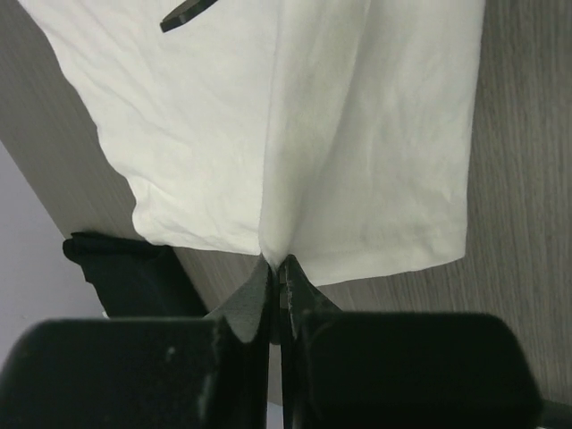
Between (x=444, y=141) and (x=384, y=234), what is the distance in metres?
0.066

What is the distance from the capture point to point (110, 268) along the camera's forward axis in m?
0.459

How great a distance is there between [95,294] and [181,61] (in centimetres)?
49.8

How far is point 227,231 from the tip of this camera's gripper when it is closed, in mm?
195

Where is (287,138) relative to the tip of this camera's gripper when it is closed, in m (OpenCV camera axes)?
(0.004, -0.054, 0.013)

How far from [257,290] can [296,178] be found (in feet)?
0.262

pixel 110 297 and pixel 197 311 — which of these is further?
pixel 110 297

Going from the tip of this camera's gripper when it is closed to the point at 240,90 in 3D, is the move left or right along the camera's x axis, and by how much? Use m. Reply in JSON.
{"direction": "left", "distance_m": 0.029}

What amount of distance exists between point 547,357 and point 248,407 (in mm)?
253

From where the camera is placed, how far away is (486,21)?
16.1 centimetres

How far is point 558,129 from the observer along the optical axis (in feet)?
0.550

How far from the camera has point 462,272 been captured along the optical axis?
23.2 centimetres

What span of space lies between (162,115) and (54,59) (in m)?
0.146

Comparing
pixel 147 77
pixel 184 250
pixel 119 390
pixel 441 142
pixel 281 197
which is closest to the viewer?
pixel 119 390

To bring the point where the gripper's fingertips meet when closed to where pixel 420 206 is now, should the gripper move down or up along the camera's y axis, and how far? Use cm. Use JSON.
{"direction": "up", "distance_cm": 2.5}

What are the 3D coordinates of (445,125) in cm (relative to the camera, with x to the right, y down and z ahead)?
(8.6, -4.9, 18.8)

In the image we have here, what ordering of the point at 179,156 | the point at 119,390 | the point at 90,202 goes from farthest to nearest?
the point at 90,202 → the point at 179,156 → the point at 119,390

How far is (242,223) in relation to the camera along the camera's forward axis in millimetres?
320

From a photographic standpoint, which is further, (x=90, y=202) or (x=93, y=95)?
(x=90, y=202)

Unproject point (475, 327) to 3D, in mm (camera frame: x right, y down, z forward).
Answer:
(18, 11, 34)

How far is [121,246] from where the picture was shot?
449mm

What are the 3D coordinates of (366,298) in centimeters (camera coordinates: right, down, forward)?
(6.6, 6.8, 28.9)

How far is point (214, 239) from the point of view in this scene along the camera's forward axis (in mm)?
353

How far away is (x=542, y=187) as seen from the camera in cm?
18.3

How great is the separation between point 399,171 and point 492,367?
18.5 centimetres

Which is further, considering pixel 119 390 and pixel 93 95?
pixel 93 95

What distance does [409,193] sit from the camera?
0.690 ft
